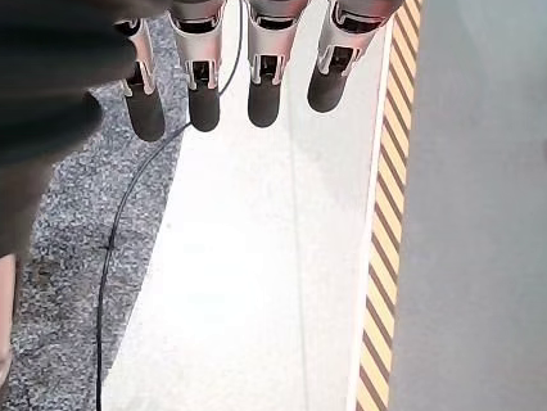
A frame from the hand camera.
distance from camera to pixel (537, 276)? 117.9 centimetres
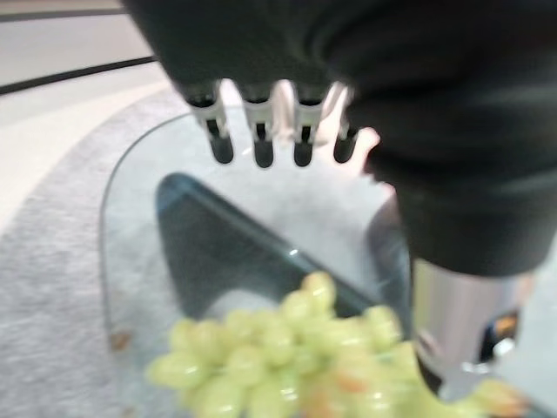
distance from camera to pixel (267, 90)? 9.2 centimetres
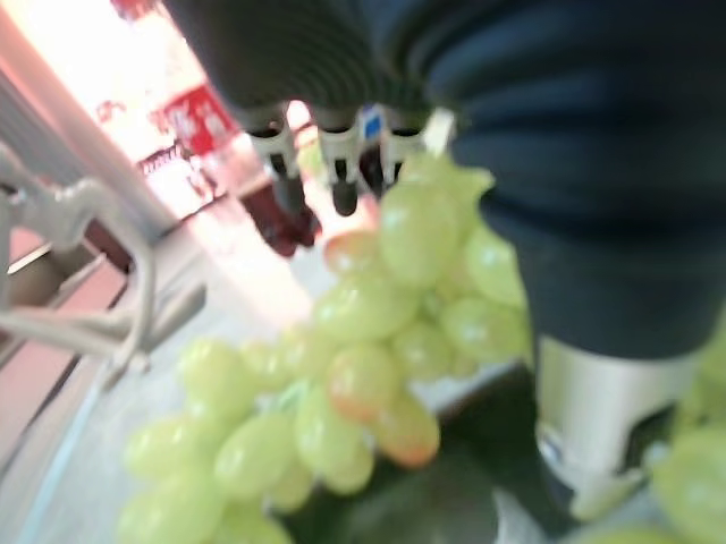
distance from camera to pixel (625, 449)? 6.2 centimetres
